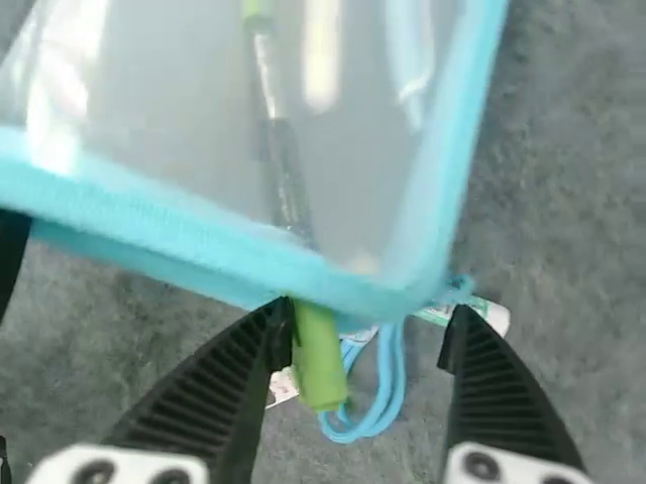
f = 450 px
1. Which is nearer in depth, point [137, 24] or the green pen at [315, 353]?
Should be the green pen at [315, 353].
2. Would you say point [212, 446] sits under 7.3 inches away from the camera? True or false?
True.
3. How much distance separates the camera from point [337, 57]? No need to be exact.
I'd say 8 inches.
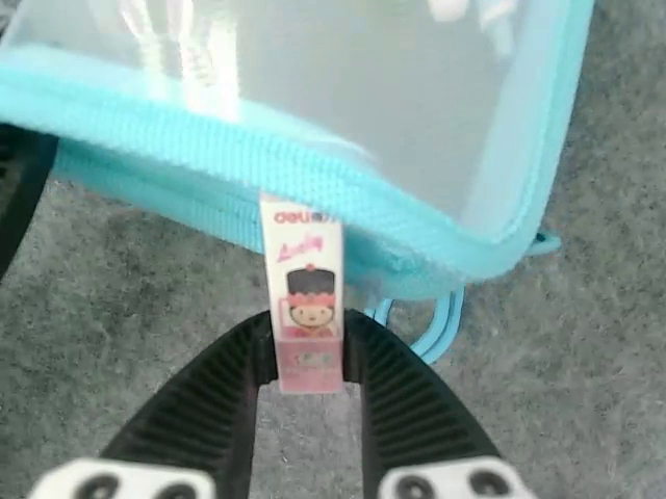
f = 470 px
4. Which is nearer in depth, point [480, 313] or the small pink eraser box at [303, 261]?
Should be the small pink eraser box at [303, 261].
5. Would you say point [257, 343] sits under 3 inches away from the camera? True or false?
False.
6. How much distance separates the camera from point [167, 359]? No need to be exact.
I'd say 9 inches.
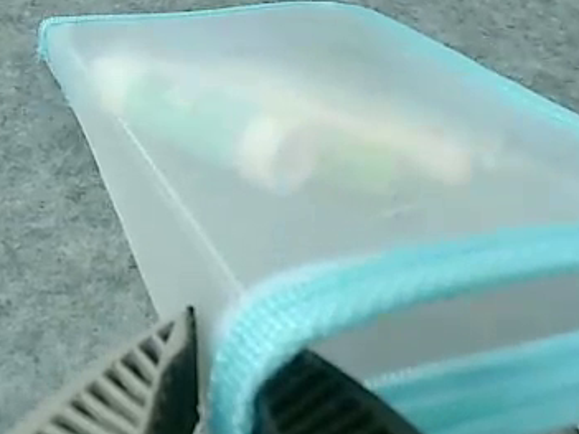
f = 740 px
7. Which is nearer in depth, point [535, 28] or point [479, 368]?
Should be point [479, 368].
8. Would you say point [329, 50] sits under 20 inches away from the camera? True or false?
True.
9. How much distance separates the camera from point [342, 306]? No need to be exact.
I'd say 4 inches.
